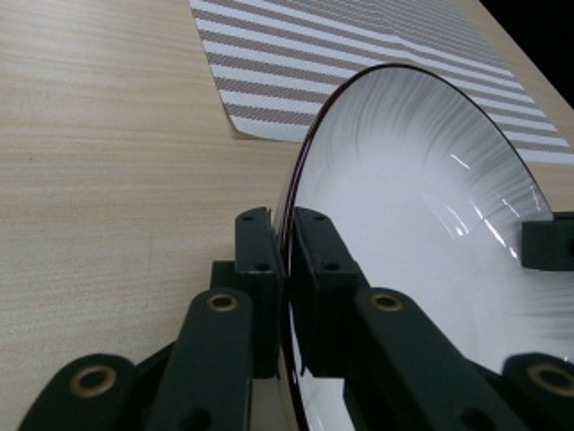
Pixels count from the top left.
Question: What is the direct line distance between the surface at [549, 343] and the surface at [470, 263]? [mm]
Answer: My estimate is 53 mm.

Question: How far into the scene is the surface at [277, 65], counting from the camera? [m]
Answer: Looks like 0.28 m.

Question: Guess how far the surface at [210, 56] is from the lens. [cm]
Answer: Approximately 24 cm.

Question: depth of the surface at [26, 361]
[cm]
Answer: 12 cm from the camera.

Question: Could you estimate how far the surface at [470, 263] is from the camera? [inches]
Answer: It's roughly 8 in from the lens.

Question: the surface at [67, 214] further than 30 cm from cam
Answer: no

